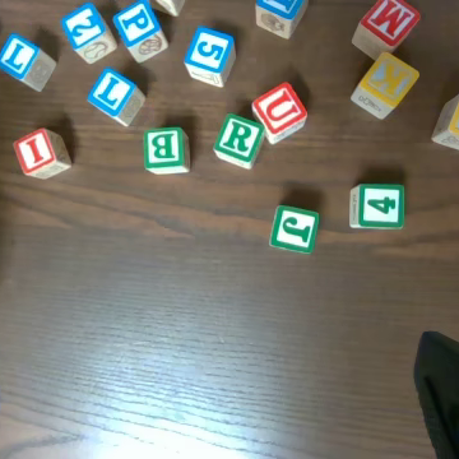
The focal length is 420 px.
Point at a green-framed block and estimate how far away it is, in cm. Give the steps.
Pixel: (295, 228)
Opposite edges: (273, 225), (316, 233)
Span in pixels = sqrt((316 - 273)^2 + (233 - 225)^2) = 44 px
True span ≈ 3.1 cm
Depth = focal length * true span / span in pixels = 420 * 3.1 / 44 = 29.6 cm
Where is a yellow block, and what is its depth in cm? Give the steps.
Pixel: (392, 77)
Opposite edges: (376, 97), (402, 62)
Span in pixels = sqrt((402 - 376)^2 + (97 - 62)^2) = 44 px
True span ≈ 3.0 cm
Depth = focal length * true span / span in pixels = 420 * 3.0 / 44 = 28.6 cm
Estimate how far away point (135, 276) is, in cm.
34.8
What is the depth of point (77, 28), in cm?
32.8
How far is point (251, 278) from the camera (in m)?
0.331
